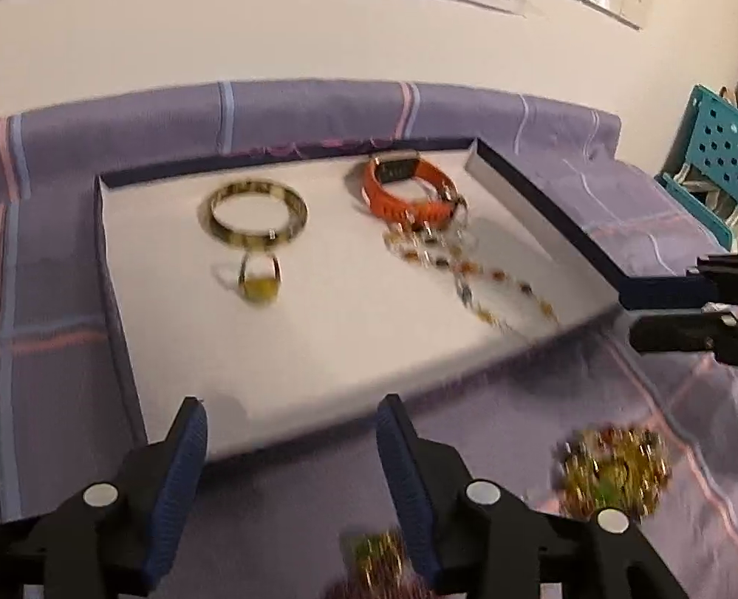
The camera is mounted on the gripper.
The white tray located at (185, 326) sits 200 mm from the camera.
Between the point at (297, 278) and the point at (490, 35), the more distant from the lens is the point at (490, 35).
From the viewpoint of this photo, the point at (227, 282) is 226 mm away.
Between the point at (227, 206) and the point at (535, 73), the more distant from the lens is the point at (535, 73).
